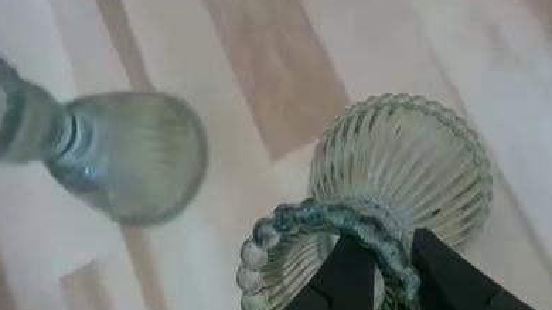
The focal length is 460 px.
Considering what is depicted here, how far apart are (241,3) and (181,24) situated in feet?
0.113

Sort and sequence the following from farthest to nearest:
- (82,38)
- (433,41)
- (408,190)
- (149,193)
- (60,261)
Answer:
(82,38)
(60,261)
(149,193)
(433,41)
(408,190)

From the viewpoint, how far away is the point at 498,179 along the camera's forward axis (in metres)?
0.178

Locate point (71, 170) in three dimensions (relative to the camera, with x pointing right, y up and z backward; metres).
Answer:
(-0.083, -0.007, -0.205)

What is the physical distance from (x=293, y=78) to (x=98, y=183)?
0.325 feet

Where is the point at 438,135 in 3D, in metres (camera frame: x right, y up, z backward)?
(0.048, 0.006, -0.132)

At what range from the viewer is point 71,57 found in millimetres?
278

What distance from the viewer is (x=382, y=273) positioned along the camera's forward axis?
0.280 feet

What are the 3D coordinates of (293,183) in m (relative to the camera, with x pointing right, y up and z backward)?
(0.009, -0.013, -0.213)

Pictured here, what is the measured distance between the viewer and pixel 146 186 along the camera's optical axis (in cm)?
23.0

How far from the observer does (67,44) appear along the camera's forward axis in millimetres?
282

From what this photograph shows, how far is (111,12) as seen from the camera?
27.4 centimetres

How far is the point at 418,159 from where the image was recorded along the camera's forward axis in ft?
0.411

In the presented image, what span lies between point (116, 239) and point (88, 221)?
0.066ft

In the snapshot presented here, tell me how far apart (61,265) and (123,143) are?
3.36 inches

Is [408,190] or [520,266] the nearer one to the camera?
[408,190]

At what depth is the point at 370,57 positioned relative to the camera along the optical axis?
0.210 metres

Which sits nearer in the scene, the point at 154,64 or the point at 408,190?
the point at 408,190

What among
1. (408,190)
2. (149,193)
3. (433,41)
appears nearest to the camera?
(408,190)

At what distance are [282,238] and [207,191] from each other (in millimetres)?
134

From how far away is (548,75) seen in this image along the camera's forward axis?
178mm

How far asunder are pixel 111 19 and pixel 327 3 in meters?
0.125

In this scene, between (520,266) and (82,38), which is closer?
(520,266)
